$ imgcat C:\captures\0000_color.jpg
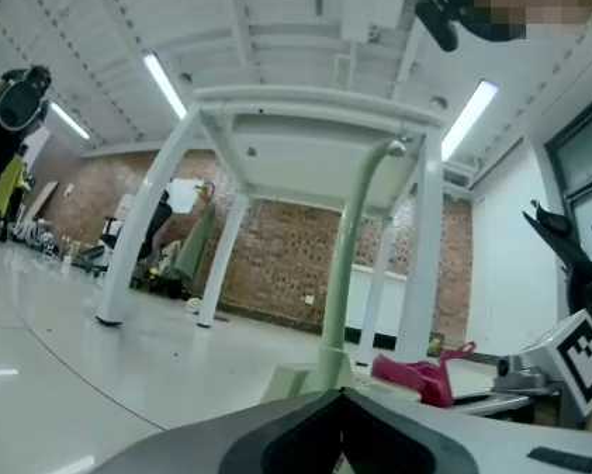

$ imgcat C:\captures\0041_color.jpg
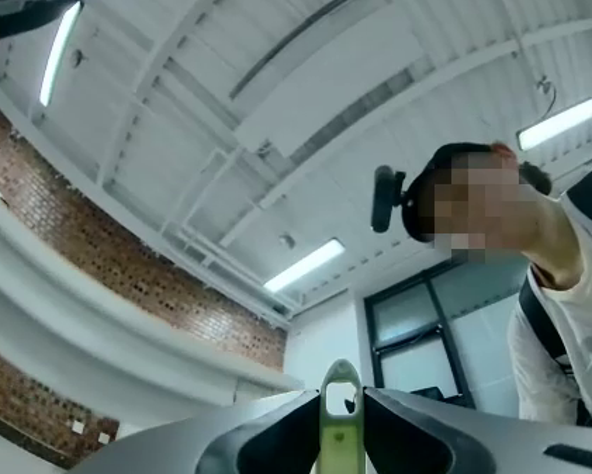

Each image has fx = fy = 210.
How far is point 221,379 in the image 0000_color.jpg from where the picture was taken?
~0.35 m

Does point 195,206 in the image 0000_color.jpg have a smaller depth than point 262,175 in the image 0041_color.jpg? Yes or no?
no

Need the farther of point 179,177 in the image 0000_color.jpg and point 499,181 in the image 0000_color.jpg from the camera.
point 179,177 in the image 0000_color.jpg

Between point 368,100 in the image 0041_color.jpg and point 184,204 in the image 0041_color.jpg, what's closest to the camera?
point 368,100 in the image 0041_color.jpg

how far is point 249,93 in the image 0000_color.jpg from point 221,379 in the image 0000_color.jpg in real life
~0.76 m

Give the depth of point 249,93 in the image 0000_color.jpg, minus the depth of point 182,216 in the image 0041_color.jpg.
-2.03 m

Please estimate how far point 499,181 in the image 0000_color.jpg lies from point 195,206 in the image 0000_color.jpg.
~4.05 m

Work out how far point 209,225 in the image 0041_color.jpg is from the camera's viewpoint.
~2.78 m

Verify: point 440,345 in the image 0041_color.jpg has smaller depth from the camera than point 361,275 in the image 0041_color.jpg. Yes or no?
yes

